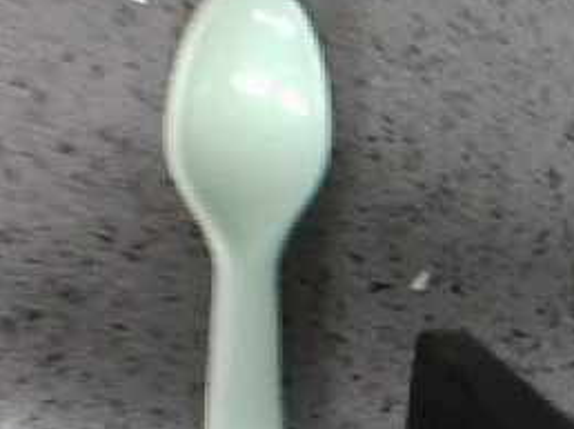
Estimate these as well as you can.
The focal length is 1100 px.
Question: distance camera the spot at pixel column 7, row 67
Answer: roughly 23.8cm

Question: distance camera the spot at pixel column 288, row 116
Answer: roughly 23.0cm

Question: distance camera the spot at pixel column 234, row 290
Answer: roughly 22.8cm

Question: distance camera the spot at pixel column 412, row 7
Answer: roughly 24.4cm

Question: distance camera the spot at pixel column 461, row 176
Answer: roughly 24.2cm

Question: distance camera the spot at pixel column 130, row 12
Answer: roughly 24.0cm

